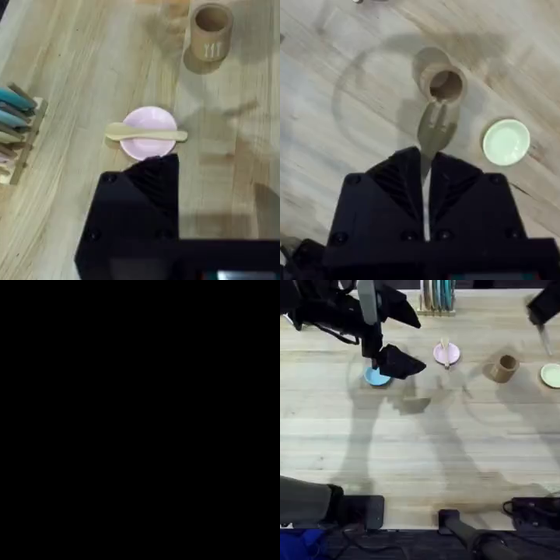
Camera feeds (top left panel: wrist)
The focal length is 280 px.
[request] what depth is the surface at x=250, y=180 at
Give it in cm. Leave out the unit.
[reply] 34.8
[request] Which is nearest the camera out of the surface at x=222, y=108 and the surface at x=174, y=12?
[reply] surface at x=222, y=108
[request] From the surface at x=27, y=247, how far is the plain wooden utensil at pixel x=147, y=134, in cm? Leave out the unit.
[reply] 20.4
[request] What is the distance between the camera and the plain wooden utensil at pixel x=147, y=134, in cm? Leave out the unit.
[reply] 38.2
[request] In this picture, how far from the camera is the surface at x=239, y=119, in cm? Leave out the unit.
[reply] 38.0
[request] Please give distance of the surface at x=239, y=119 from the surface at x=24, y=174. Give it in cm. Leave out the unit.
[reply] 30.2
